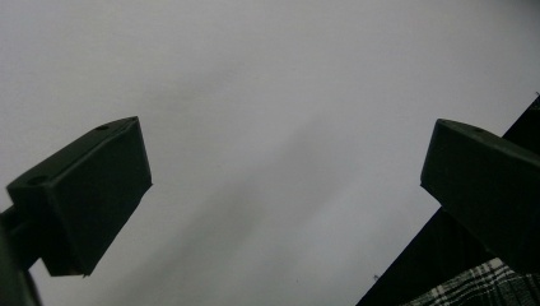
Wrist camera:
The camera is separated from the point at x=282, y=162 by 0.163 m.
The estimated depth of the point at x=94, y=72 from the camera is 0.171 m.
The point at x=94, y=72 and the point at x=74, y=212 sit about 0.144 m from each other.
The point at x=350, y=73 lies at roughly 0.198 m from the camera.
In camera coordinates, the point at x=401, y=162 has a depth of 0.175 m.
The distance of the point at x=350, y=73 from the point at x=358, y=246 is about 0.119 m.
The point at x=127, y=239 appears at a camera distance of 0.136 m.
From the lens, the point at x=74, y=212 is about 0.060 m away.
